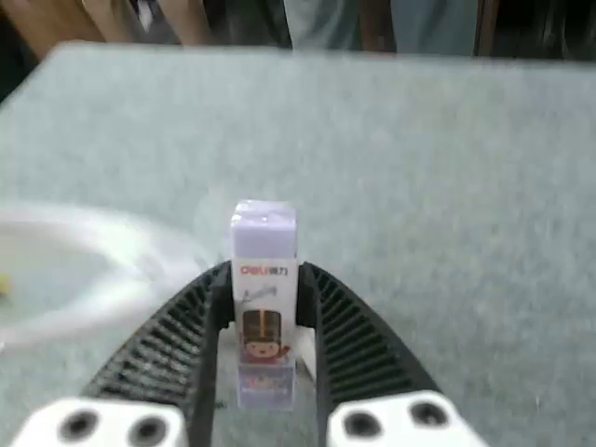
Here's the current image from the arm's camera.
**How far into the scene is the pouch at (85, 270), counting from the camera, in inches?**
16 in.

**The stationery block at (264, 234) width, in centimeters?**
2 cm.

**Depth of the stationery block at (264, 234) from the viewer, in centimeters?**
12 cm.

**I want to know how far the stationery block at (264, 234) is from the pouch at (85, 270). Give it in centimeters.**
34 cm.

